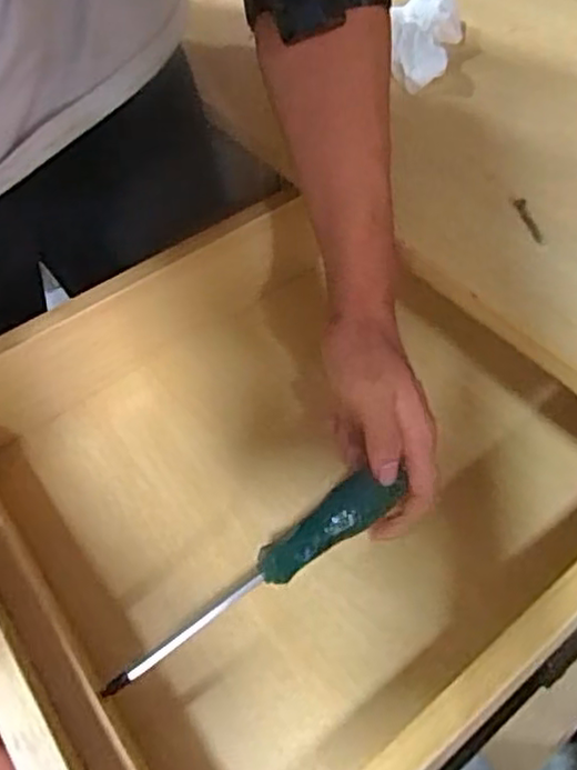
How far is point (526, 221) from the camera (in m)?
0.44
